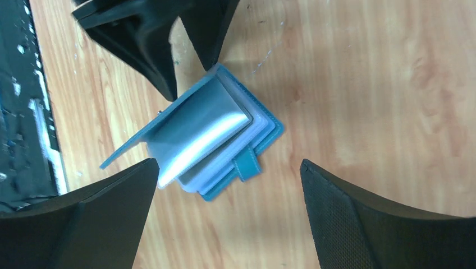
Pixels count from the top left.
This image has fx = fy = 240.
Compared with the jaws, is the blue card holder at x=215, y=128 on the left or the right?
Left
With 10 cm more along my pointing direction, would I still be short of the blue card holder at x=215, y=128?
No
